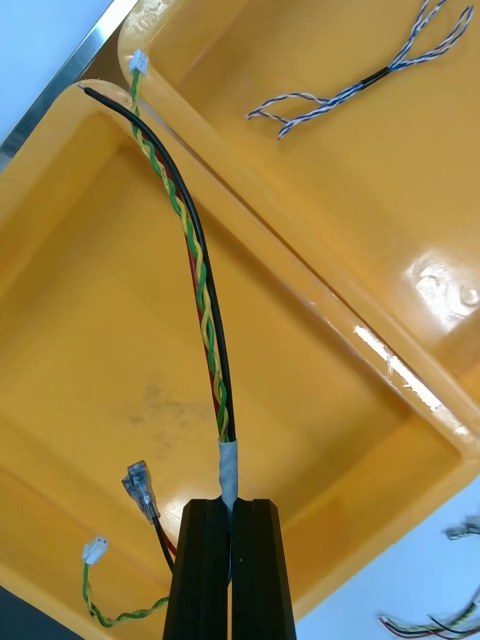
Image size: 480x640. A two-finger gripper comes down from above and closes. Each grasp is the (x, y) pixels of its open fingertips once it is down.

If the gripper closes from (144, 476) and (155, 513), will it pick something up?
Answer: No

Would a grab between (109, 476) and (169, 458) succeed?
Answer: Yes

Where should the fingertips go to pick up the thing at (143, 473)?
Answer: [[132, 507], [173, 498]]

